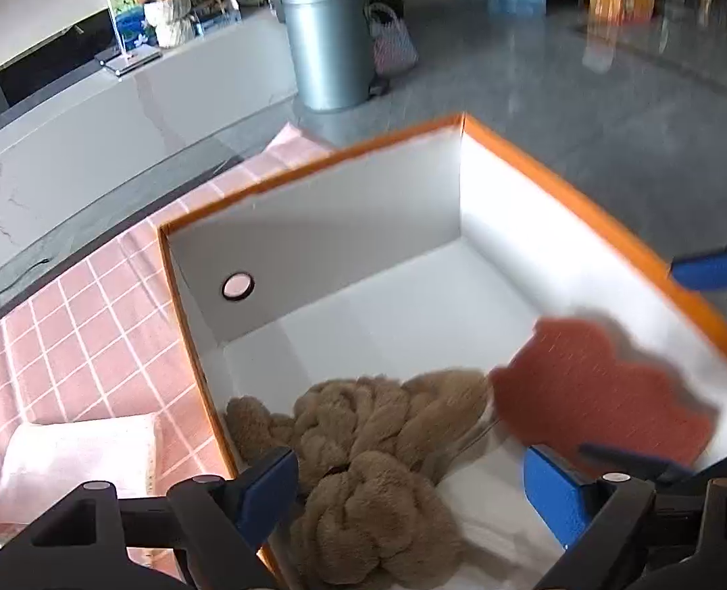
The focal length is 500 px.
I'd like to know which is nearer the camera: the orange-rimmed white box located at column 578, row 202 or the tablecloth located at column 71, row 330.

Should be the orange-rimmed white box.

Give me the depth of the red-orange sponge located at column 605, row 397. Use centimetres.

Looks like 22.8 cm.

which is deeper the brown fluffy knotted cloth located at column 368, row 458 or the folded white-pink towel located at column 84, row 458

The folded white-pink towel is more distant.

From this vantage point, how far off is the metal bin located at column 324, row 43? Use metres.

About 1.321 m from the camera.

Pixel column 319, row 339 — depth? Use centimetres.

About 35.1 cm.

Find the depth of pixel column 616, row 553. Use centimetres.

The depth is 6.2 cm.

